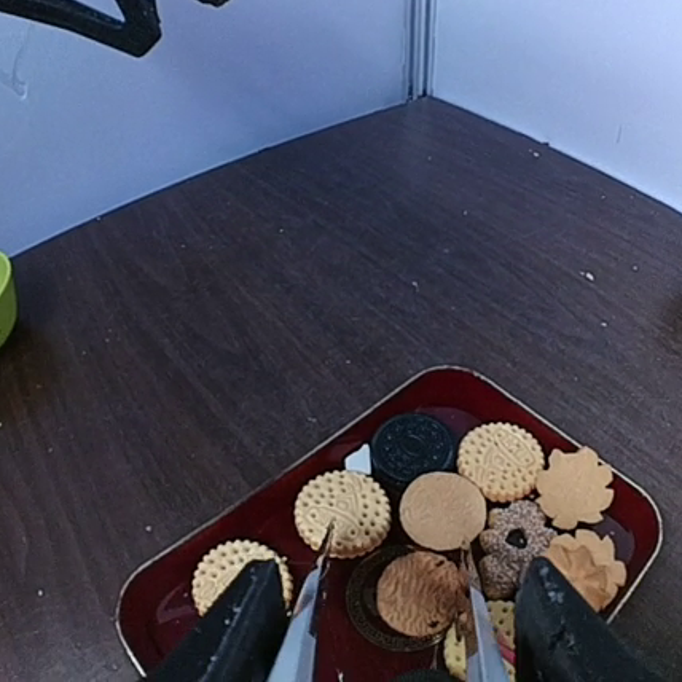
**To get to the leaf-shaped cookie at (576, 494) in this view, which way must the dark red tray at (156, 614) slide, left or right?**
right

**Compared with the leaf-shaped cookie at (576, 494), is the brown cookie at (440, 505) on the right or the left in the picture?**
left

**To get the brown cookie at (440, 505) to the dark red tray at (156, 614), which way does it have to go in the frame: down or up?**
down

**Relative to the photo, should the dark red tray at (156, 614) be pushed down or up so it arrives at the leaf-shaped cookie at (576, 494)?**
up

